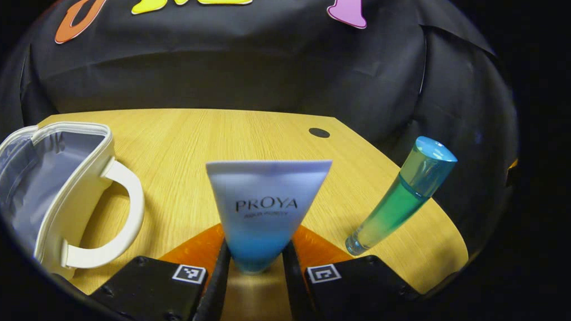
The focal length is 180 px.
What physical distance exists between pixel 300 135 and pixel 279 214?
0.34m

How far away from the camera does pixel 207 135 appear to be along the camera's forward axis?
12.77 inches

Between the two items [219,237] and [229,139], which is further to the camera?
[229,139]

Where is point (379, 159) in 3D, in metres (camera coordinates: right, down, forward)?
(0.227, 0.002, 0.385)

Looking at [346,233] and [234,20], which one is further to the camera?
[234,20]

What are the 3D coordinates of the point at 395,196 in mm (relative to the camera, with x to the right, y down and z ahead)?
(89, 34, 120)

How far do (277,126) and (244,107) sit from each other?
0.13m

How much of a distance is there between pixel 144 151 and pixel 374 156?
48.9 centimetres

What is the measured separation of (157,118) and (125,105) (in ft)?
0.53

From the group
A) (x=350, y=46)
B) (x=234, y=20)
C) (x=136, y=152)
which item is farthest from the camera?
(x=350, y=46)

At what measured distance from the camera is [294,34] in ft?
1.18

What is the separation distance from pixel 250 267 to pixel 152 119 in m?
0.42

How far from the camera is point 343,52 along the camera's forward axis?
0.42m

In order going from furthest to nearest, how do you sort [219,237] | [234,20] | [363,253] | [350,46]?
1. [350,46]
2. [234,20]
3. [363,253]
4. [219,237]

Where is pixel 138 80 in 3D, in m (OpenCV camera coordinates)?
(-0.388, -0.240, 0.306)

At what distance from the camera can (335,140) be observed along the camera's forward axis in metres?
0.42

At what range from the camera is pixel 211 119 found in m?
0.39

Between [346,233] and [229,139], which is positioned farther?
[229,139]

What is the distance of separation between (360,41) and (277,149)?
482mm

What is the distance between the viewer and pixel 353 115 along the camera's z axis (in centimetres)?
56.8

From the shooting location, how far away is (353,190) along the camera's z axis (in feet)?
0.88

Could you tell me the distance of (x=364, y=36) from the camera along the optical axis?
0.39 metres

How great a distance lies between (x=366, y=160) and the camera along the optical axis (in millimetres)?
367
